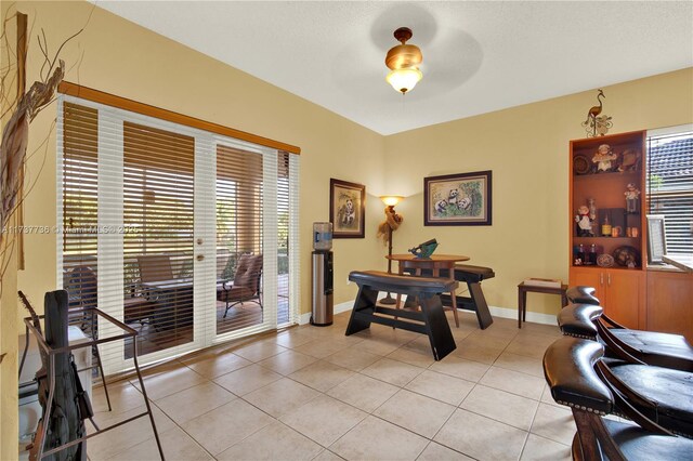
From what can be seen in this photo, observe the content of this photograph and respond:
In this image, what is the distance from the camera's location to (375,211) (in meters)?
5.43

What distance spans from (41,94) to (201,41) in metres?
2.48

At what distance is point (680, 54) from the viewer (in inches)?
120

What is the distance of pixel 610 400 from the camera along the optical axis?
2.51 ft

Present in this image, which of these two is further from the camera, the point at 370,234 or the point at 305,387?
the point at 370,234

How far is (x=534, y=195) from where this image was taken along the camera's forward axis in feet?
13.7

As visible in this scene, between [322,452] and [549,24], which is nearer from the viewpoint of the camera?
[322,452]

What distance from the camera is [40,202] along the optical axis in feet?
7.23

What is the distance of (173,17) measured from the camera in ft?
8.56

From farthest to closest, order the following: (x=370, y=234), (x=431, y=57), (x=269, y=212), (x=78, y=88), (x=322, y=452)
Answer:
(x=370, y=234)
(x=269, y=212)
(x=431, y=57)
(x=78, y=88)
(x=322, y=452)

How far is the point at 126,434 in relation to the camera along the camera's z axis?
188 cm

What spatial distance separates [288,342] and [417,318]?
143 centimetres

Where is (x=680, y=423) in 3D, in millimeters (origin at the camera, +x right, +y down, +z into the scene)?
(1258, 728, 1181)

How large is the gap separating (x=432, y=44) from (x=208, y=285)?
126 inches

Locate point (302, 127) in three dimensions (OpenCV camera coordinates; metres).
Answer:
(-0.58, -1.37, 4.15)

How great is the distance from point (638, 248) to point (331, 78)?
12.7 feet

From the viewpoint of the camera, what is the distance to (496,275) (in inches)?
177

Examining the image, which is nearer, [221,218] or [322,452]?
[322,452]

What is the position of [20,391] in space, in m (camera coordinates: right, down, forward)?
(-1.65, 0.82, 1.59)

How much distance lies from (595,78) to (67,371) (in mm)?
5101

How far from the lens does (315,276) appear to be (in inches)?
160

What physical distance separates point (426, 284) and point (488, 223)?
6.72ft

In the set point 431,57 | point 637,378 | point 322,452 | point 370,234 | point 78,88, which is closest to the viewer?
point 637,378
